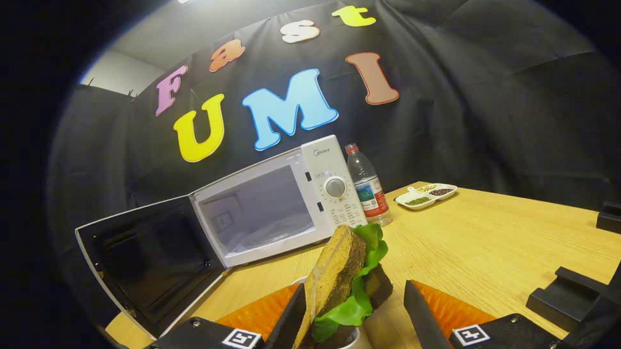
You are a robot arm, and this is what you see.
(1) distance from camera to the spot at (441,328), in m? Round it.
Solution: 0.05 m
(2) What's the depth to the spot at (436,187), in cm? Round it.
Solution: 51 cm
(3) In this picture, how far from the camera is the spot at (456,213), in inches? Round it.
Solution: 13 in
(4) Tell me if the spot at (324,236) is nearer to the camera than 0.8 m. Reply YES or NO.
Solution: YES
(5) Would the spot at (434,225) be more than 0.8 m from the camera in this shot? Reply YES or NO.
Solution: NO
